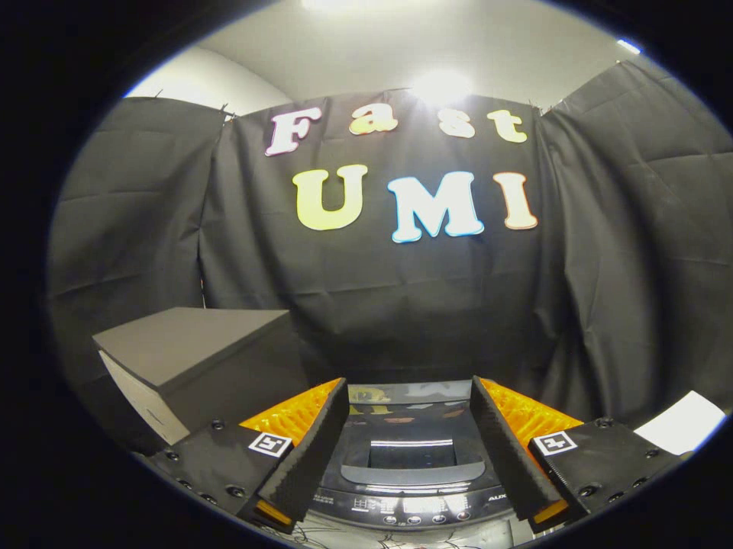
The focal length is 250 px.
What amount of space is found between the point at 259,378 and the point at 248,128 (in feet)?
4.59

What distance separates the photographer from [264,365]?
33.9 cm

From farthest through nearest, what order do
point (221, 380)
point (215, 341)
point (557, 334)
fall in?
point (557, 334), point (215, 341), point (221, 380)

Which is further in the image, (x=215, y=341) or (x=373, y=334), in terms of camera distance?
(x=373, y=334)

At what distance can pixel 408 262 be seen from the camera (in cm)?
95.1

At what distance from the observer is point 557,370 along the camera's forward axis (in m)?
0.80

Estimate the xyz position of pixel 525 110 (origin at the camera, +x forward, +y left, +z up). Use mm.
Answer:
(890, -811, 1094)

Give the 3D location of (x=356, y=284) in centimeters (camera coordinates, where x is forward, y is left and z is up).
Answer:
(98.5, 3.9, -4.2)

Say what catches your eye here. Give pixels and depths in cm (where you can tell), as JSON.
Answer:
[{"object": "square black-and-white marker tag", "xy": [269, 444], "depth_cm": 6.5}, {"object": "small top-loading washing machine", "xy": [411, 465]}, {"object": "dark grey box", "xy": [201, 358]}, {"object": "control panel", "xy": [408, 507]}, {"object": "white sheet", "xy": [682, 423]}]

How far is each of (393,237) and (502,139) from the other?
0.79 meters

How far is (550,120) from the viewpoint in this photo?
80.4 cm

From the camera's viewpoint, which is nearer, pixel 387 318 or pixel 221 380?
pixel 221 380

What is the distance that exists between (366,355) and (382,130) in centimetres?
116.8

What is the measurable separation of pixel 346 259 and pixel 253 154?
31.46 inches

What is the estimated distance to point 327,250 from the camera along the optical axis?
3.321 ft

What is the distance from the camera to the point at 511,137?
89.6 centimetres

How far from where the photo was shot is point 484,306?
90.3 centimetres

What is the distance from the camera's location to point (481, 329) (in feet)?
2.98
